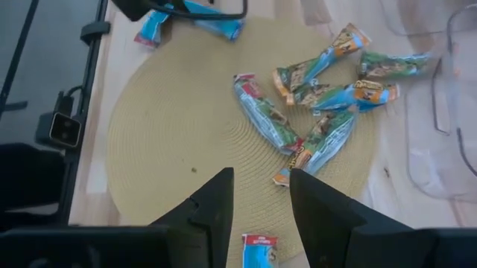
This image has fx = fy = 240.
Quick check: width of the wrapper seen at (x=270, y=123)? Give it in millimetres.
Approximately 33 mm
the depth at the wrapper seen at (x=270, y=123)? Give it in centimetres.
Approximately 30.4 cm
